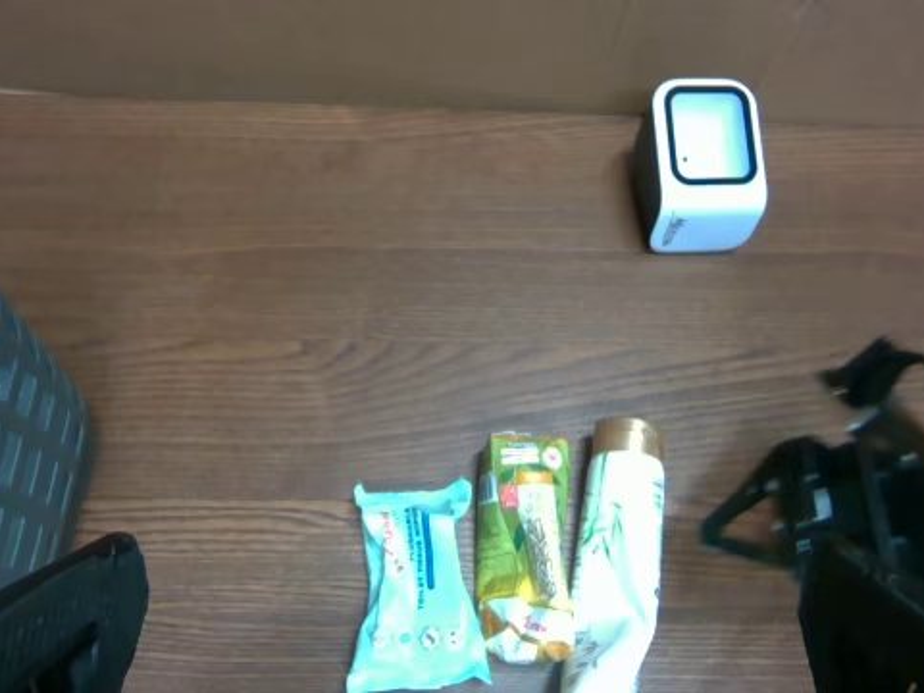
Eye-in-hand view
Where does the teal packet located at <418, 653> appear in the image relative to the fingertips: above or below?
Below
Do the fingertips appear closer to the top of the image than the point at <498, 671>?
Yes
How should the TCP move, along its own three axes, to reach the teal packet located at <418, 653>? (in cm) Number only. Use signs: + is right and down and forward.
-2.6, 25.0, 17.9
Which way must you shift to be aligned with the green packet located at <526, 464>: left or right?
right
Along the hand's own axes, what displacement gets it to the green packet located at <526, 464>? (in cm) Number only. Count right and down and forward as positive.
4.0, 16.9, 25.4
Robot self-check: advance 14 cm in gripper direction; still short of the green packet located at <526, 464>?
Yes
